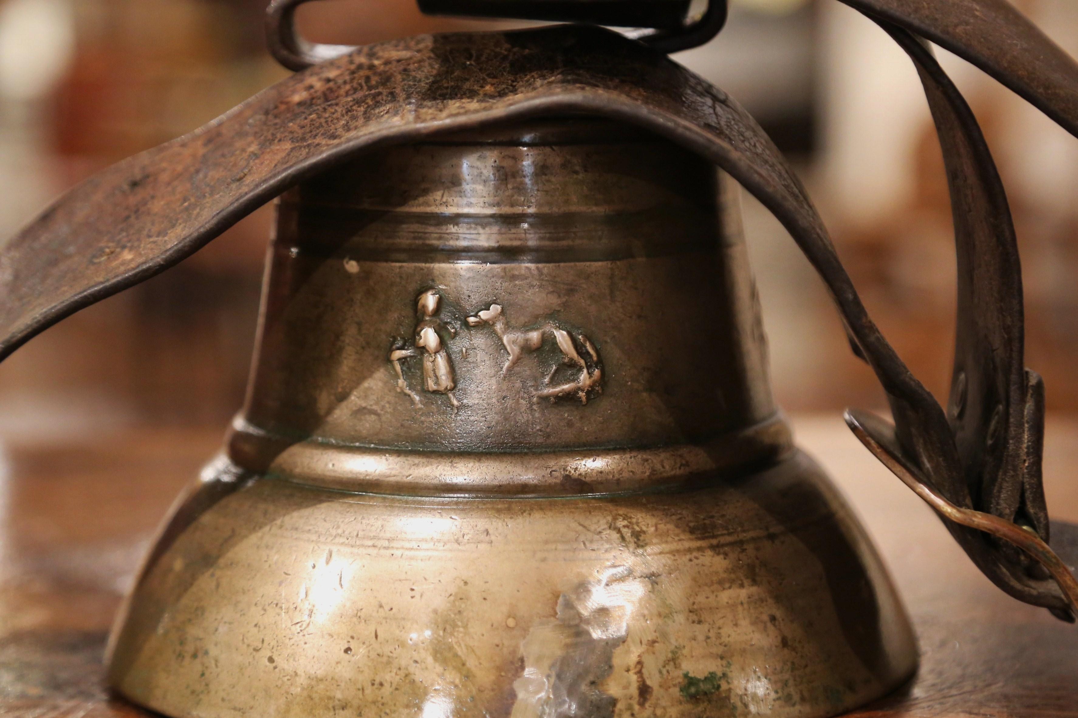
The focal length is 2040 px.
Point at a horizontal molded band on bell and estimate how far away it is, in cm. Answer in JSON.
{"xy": [504, 465], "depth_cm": 44.8}
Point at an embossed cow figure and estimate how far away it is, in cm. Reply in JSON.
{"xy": [536, 342], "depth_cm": 44.9}
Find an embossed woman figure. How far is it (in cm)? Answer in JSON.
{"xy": [428, 351], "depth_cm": 45.0}
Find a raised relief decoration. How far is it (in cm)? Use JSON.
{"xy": [512, 343], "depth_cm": 44.9}
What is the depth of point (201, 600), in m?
0.458
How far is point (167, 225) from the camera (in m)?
0.444
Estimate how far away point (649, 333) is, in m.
0.458
